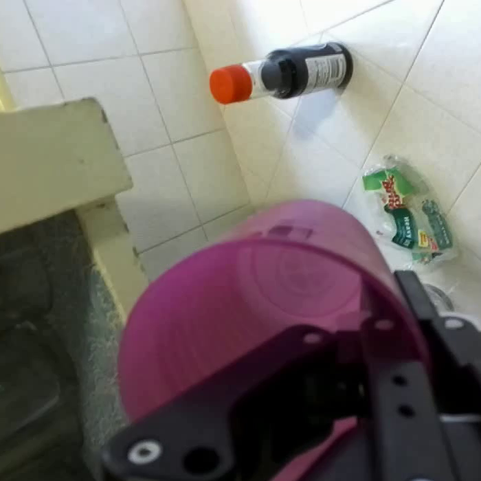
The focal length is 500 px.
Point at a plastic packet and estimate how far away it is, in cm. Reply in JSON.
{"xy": [409, 225], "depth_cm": 53.1}
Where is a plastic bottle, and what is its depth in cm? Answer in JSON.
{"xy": [299, 71], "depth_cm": 47.1}
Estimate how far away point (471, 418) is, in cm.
9.7
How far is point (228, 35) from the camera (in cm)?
63.1
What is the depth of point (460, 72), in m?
0.462
